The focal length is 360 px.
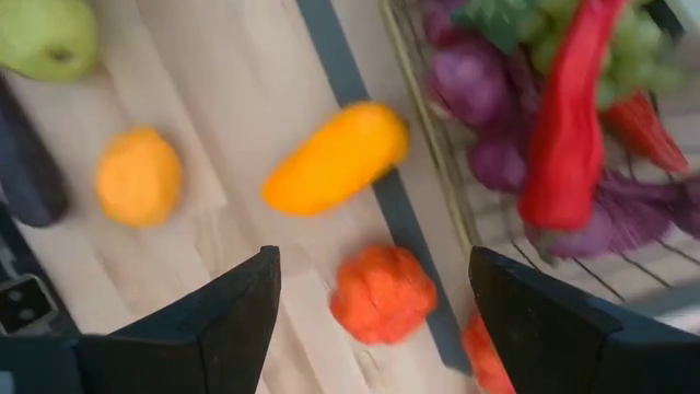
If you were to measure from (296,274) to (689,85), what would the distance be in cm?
33.9

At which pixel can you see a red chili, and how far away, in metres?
(569, 122), 0.167 metres

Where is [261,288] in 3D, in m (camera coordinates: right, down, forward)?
(-0.020, 0.021, 0.085)

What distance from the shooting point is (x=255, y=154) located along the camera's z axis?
296 mm

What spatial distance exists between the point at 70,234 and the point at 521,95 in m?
0.387

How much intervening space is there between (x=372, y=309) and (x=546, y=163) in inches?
5.75

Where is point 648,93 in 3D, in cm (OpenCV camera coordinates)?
(22.8, -8.1, 26.4)

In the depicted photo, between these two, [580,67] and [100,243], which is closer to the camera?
[580,67]

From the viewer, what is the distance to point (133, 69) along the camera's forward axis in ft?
0.947

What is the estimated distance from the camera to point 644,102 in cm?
23.6

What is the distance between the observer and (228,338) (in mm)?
68

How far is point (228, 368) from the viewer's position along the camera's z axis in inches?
2.69

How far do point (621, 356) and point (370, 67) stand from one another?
10.07 inches

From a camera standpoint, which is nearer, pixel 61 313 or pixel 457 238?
pixel 457 238

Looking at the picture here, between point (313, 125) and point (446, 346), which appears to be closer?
point (313, 125)

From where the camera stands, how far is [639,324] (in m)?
0.061

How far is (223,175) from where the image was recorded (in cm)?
30.1

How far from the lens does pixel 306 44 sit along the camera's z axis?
0.276m
